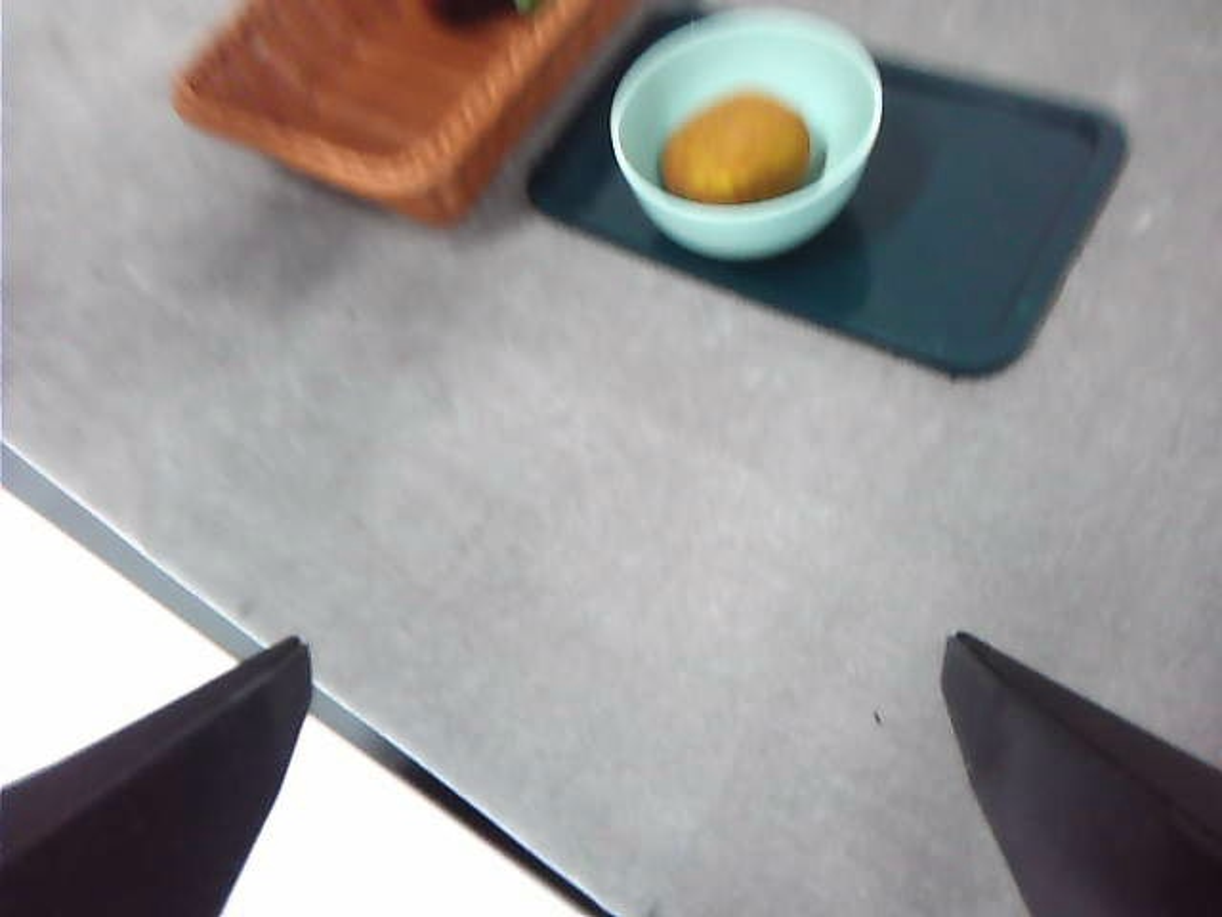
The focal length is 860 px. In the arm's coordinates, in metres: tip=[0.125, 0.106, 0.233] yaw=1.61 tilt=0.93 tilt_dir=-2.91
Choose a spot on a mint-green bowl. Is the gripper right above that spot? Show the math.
Mint-green bowl: at (791, 56)
Going straight down, the gripper lands at: (770, 847)
Error right in the picture ≈ 0.040 m
Error up in the picture ≈ 0.340 m
Picture right, in the arm's axes = (cos(yaw), sin(yaw)) = (cos(1.61), sin(1.61)) = (-0.039, 0.999)
Picture up, in the arm's axes = (-sin(yaw), cos(yaw)) = (-0.999, -0.039)
Move = error right × picture right + error up × picture up = 0.040 × (-0.039, 0.999) + 0.340 × (-0.999, -0.039) = (-0.341, 0.027) m
Target = tip + move = (0.125, 0.106) + (-0.341, 0.027) = (-0.216, 0.133) m
Length of the move = √((-0.341)² + 0.027²) = 0.342 m
Lined up (within 0.02 m)? 0.342 ≥ 0.02, so no
